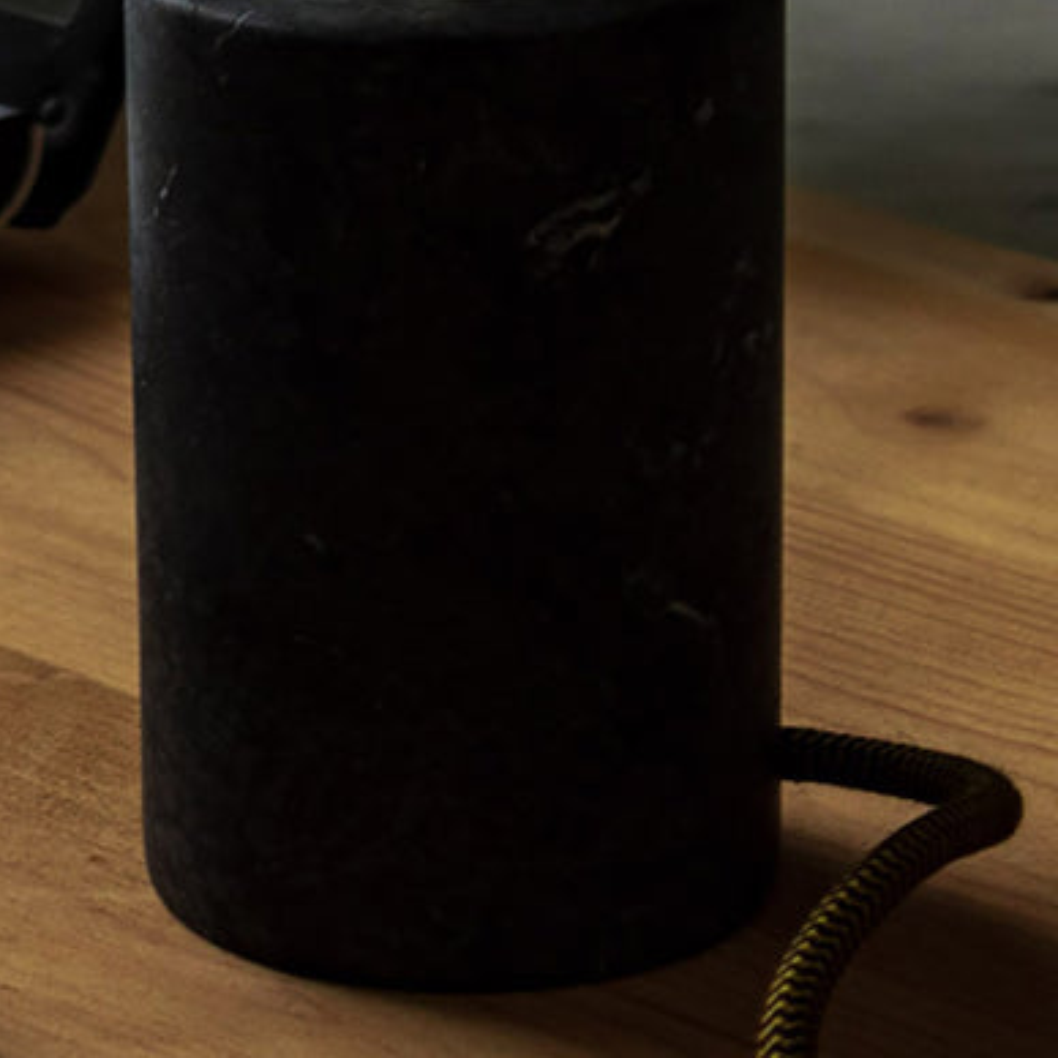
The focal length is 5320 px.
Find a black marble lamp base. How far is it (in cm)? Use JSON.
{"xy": [456, 451], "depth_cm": 58.0}
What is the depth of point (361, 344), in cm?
58.0
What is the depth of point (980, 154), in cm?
89.8
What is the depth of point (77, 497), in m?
0.73
